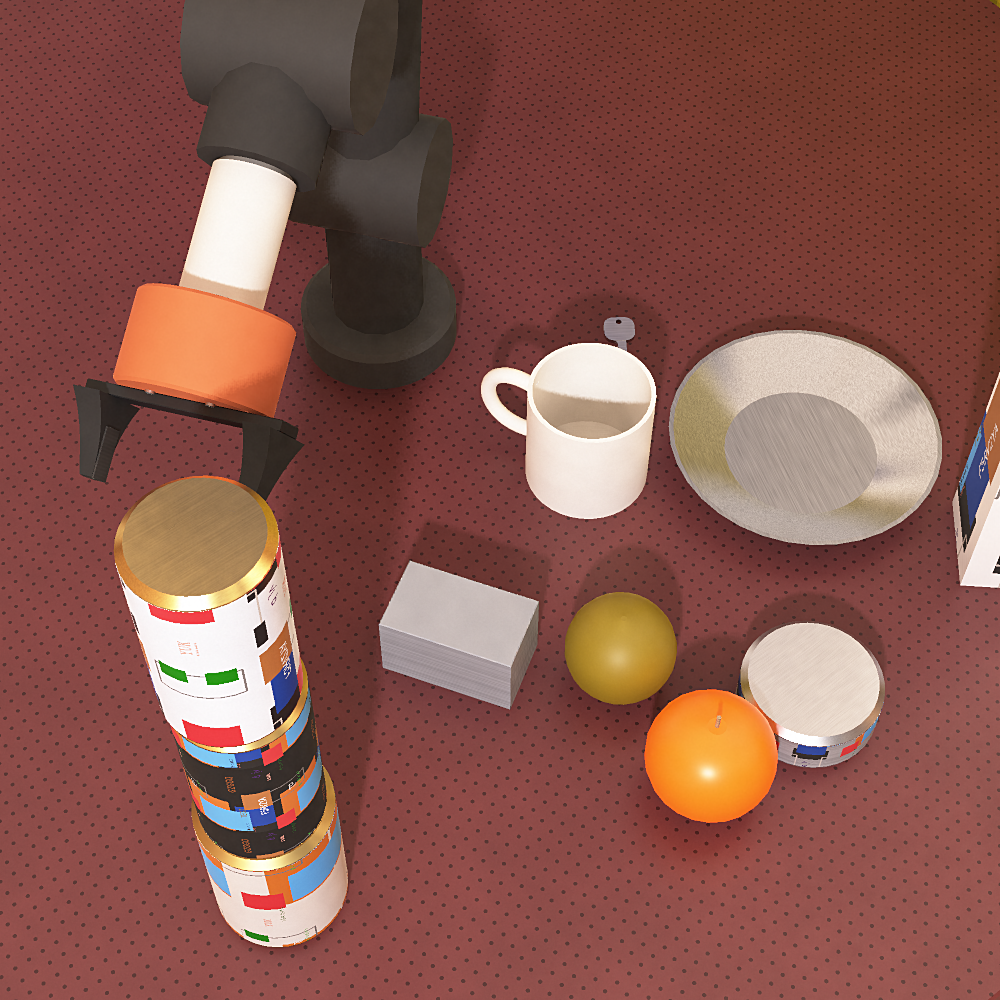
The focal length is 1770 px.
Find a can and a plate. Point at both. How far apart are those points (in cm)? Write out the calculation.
Can: pixel (813, 691), depth ~ 103.2 cm
Plate: pixel (805, 437), depth ~ 118.0 cm
Offset across the image ~ 15.5 cm
Depth offset = 118.0 - 103.2 = 14.8 cm
Distance = sqrt(offset across the image**2 + depth offset**2) = sqrt(15.5**2 + 14.8**2) = 21.4 cm
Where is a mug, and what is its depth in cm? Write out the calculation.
Location: (587, 409)
Edges: (555, 351), (608, 515)
Size in the image = sqrt((608 - 555)**2 + (515 - 351)**2) = 172 px
True size ~ 11.1 cm
Distance from the camera = focal length * true size / size in the image = 1770 * 11.1 / 172 = 114.2 cm
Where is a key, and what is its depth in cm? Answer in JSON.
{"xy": [619, 331], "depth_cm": 123.6}
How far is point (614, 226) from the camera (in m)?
1.300
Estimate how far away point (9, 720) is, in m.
1.058
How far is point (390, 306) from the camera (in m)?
1.172
